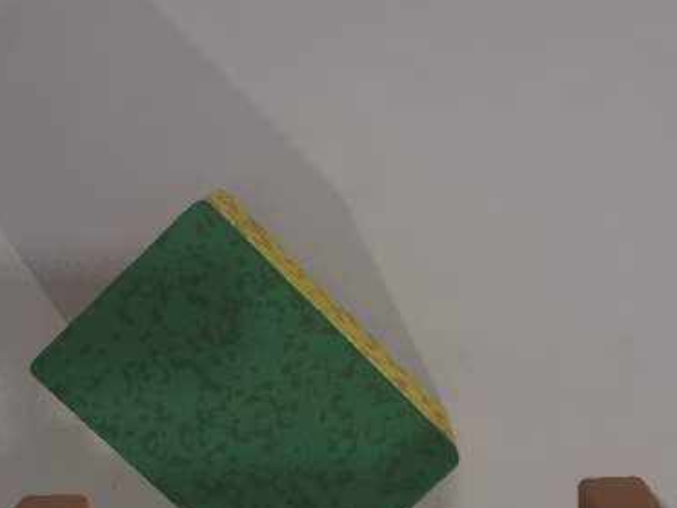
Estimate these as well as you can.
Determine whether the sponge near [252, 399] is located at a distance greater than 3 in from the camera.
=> yes
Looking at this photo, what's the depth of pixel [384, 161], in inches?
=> roughly 8.9 in
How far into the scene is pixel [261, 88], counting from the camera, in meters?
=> roughly 0.225 m
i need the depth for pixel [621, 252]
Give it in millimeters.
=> roughly 229 mm
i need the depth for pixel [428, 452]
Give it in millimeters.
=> roughly 207 mm
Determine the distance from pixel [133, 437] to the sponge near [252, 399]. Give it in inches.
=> roughly 1.2 in
